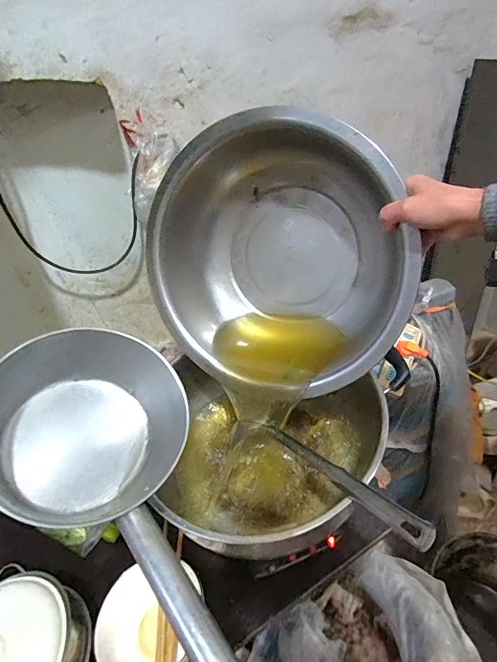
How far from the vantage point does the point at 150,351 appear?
40.8 centimetres

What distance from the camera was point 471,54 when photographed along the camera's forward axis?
0.893 metres

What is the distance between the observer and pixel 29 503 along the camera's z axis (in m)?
0.365

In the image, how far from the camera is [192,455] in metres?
0.608

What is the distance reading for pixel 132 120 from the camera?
2.200 ft

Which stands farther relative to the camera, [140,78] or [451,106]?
[451,106]

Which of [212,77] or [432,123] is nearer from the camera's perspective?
[212,77]

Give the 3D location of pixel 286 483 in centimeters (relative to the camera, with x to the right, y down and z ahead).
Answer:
(5.7, 21.6, 55.5)

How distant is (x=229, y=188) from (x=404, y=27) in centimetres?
69.1

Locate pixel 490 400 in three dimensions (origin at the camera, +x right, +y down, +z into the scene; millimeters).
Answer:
(835, 235, 1253)

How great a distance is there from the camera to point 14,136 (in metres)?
0.619

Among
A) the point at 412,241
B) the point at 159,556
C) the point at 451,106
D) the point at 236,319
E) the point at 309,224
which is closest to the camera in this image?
the point at 159,556

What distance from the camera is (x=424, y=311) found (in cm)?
87.2

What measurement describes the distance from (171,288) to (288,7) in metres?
0.614

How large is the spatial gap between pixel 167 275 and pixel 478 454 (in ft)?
4.106

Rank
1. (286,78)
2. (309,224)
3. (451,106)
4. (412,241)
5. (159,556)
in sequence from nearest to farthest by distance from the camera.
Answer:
(159,556) → (412,241) → (309,224) → (286,78) → (451,106)

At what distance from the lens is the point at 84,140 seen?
65.9 cm

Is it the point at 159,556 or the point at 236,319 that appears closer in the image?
the point at 159,556

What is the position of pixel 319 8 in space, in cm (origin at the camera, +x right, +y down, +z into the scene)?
(14.4, -65.4, 70.2)

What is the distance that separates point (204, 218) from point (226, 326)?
0.168 meters

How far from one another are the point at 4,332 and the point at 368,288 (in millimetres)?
708

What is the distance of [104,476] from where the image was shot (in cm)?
40.2

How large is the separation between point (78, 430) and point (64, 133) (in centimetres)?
51.4
